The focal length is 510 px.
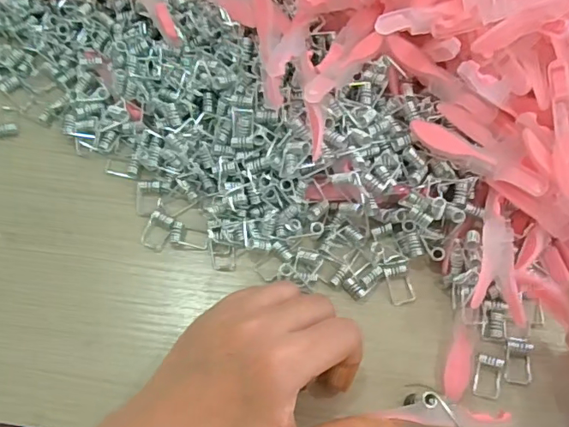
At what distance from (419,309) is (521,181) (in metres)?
0.088

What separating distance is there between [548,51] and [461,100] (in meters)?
0.056

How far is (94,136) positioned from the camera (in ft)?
1.068

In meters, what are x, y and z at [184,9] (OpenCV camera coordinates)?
(-0.066, -0.132, 0.347)

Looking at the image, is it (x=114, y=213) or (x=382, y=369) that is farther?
(x=114, y=213)

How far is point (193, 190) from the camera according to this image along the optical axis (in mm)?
310

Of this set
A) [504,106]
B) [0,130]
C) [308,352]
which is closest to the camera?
[308,352]

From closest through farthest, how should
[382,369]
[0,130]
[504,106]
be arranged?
[382,369], [504,106], [0,130]

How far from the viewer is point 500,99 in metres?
0.291

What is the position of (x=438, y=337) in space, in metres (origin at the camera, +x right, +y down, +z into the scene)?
(0.084, 0.069, 0.277)

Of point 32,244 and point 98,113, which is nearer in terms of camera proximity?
point 32,244

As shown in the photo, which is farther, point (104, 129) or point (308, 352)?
point (104, 129)

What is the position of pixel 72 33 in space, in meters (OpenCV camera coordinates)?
(-0.144, -0.120, 0.358)

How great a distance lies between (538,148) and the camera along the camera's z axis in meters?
0.280

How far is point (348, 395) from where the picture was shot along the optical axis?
0.855 ft

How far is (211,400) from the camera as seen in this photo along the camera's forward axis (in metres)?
0.212

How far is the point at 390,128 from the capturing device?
0.996ft

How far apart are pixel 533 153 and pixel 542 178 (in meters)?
0.014

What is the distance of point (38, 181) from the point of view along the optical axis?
0.320 meters

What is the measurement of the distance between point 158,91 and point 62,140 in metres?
0.068

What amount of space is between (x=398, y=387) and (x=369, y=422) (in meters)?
0.046

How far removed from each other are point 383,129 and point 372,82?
0.102 ft

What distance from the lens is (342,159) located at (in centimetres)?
29.9
